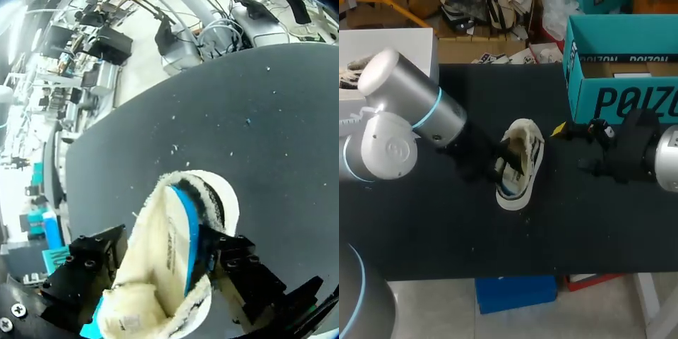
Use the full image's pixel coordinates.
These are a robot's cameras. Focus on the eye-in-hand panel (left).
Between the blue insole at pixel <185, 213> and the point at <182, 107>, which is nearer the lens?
the blue insole at pixel <185, 213>
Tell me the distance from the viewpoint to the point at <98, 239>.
roughly 3.0 in
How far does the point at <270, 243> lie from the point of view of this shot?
roughly 4.2 in
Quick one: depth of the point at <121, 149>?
roughly 9.1 in
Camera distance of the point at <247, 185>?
roughly 4.9 in
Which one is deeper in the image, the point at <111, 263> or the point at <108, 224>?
the point at <108, 224>
